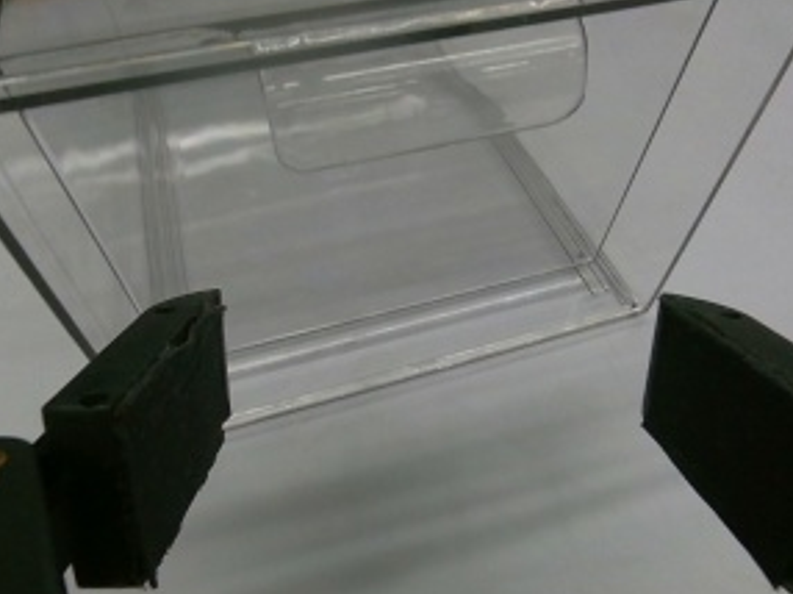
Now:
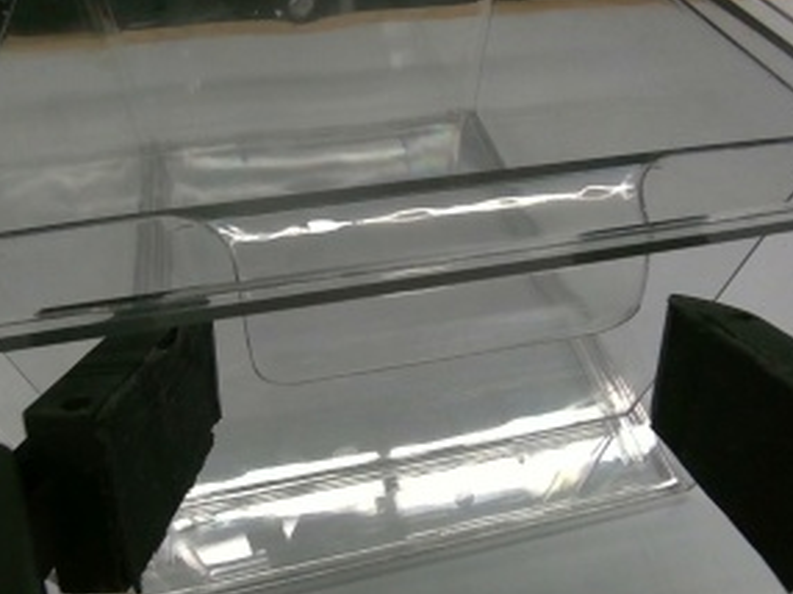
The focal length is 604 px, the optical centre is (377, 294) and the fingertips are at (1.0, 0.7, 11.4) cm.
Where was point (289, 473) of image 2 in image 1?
[300, 328]
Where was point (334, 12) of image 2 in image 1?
out of view
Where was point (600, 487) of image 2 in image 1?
[569, 318]
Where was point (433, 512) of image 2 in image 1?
[426, 346]
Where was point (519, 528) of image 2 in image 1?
[499, 353]
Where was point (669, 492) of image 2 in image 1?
[630, 317]
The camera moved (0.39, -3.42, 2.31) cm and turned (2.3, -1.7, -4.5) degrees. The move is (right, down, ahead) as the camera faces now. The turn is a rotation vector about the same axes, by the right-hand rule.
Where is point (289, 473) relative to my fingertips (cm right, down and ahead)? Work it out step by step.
Match in image 1: (300, 328)
Lens distortion: small
Without the rotation = (300, 328) rotated by (-2.3, 1.7, 4.5) degrees = (315, 347)
Shift in y = 347 - 473 = -126 px
Pixels from centre = 347 - 294 = 53 px
Depth = (focal length × move down - pixels from centre × move ahead) / shift = (604 × (-3.42) - 53 × 2.31) / (-126) = (-2065.68 - 122.43) / (-126) = -2188.11 / (-126) = 17.4 cm
Right of the camera = (x - centre x) × depth / focal length = (289 - 377) × 17.4 / 604 = -2.5 cm
Down from the camera = (y - centre y) × depth / focal length = (473 - 294) × 17.4 / 604 = 5.2 cm
Offset = (right, down, depth) - fingertips = (-2.5, 5.2, 17.4) - (1.0, 0.7, 11.4) = (-3.5, 4.5, 6.0) cm
Would closing now pinch that exact spot? no
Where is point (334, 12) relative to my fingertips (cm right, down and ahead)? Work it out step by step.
Match in image 1: out of view, so can't triangulate
Depth by eye ≈ 24.3 cm
Right of the camera = (x - centre x) × depth / focal length = (334 - 377) × 24.3 / 604 = -1.7 cm
Down from the camera = (y - centre y) × depth / focal length = (12 - 294) × 24.3 / 604 = -11.3 cm
Offset = (right, down, depth) - fingertips = (-1.7, -11.3, 24.3) - (1.0, 0.7, 11.4) = (-2.7, -12.0, 12.9) cm
Would closing now pinch that exact spot? no
